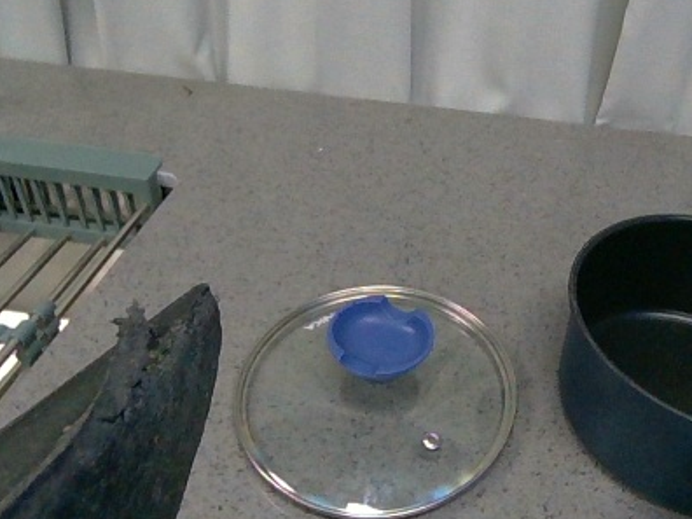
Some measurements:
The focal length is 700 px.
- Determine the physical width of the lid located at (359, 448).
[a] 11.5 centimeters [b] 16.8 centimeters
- b
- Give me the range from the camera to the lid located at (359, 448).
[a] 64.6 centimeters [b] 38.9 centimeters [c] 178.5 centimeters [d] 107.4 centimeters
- b
